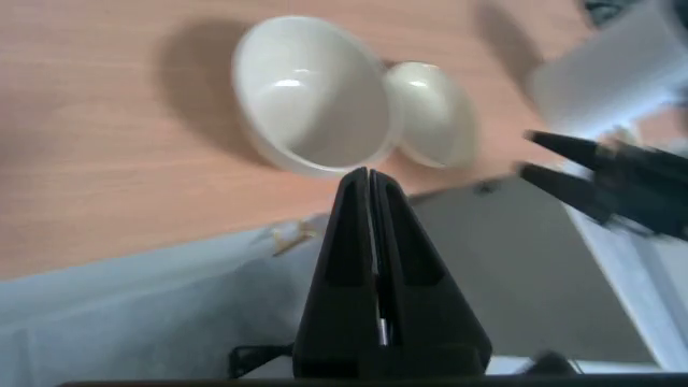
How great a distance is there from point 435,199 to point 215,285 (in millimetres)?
627

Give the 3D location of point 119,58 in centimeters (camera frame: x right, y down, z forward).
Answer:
(-16.5, -10.3, 25.7)

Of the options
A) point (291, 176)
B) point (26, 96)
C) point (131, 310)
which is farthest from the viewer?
point (131, 310)

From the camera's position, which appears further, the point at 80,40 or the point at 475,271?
the point at 475,271

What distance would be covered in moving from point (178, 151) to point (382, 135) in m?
0.17

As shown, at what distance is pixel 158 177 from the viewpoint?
0.25m

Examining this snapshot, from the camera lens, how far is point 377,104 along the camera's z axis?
33.3 cm

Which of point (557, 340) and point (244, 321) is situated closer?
point (557, 340)

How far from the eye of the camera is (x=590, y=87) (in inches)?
20.79

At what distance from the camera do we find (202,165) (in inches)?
10.62

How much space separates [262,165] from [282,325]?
85.3 centimetres

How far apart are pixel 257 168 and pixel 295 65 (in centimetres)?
11.0

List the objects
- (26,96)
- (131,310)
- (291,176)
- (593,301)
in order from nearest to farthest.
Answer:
(26,96) < (291,176) < (593,301) < (131,310)

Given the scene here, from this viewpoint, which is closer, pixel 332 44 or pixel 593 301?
pixel 332 44

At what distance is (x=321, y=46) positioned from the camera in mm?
331

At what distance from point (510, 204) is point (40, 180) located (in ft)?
2.10

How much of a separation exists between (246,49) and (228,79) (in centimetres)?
4.5

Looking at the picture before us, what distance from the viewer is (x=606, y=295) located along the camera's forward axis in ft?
1.79

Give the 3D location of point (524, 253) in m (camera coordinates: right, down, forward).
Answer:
(0.326, 0.099, 0.630)

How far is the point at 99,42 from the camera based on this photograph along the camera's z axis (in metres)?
0.25

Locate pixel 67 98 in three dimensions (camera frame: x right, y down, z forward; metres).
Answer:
(-0.184, -0.067, 0.232)

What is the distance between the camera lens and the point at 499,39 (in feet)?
2.00

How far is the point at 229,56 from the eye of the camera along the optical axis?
12.10 inches
